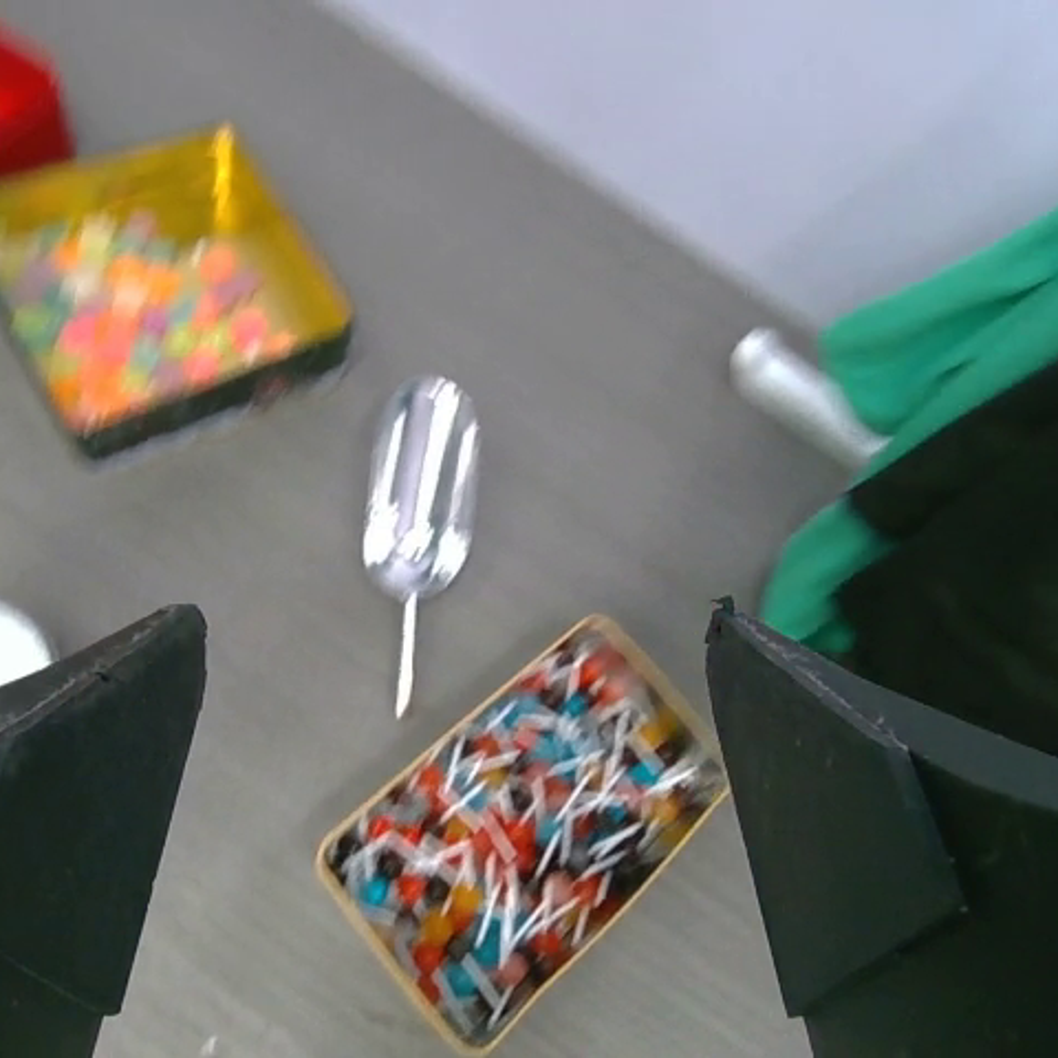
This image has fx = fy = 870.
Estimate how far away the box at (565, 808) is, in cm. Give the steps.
Real size ≈ 21.2 cm
Opposite edges: (383, 963), (687, 705)
Size in the image = √((687 − 383)² + (963 − 705)²) = 399 px
Distance from the camera = focal length × real size ÷ size in the image = 870 × 21.2 ÷ 399 = 46.2 cm
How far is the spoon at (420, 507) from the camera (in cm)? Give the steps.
Real size ≈ 18.6 cm
Opposite edges: (397, 717), (435, 377)
Size in the image = √((435 − 397)² + (717 − 377)²) = 342 px
Distance from the camera = focal length × real size ÷ size in the image = 870 × 18.6 ÷ 342 = 47.3 cm
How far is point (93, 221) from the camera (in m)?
0.535
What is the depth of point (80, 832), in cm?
10.0
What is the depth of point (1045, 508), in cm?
31.4
